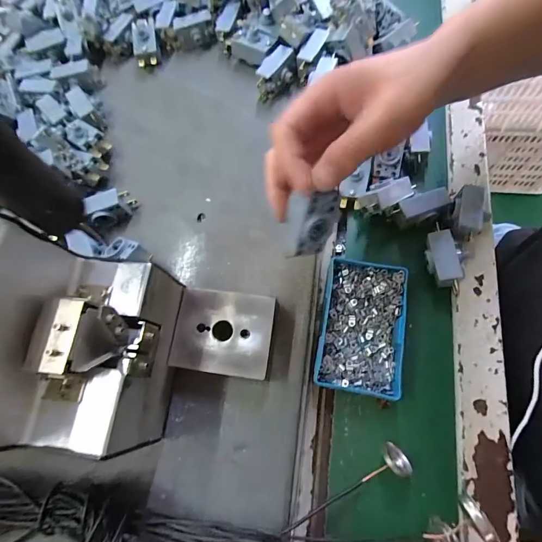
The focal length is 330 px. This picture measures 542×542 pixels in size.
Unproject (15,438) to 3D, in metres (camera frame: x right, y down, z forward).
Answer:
(-0.156, 0.103, 0.200)

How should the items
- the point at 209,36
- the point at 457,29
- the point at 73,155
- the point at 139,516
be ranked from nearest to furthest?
the point at 457,29, the point at 139,516, the point at 73,155, the point at 209,36

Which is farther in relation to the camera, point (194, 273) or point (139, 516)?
point (194, 273)

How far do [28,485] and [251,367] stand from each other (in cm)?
18.8

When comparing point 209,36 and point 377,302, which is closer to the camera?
point 377,302

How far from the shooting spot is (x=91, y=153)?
0.351 m

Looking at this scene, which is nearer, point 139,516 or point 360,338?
point 139,516

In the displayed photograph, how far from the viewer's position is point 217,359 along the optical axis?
259 mm

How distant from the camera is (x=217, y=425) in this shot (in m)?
0.266

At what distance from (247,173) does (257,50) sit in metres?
0.149

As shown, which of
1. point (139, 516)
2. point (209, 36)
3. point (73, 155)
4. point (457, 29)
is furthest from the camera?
point (209, 36)

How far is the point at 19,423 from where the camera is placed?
0.664ft

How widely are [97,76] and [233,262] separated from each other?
306 millimetres

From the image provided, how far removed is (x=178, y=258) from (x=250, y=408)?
0.155m

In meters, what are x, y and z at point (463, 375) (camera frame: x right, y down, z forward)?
(0.166, 0.090, 0.282)

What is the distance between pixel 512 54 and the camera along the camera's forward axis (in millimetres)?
230

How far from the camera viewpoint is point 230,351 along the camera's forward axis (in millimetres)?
259

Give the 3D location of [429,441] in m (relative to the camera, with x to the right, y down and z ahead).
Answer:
(0.138, 0.149, 0.286)

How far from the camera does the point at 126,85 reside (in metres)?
0.401

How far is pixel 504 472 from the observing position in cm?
25.3

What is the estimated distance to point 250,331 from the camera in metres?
0.263

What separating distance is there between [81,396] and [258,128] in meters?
0.297

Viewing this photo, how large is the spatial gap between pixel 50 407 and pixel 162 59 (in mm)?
402
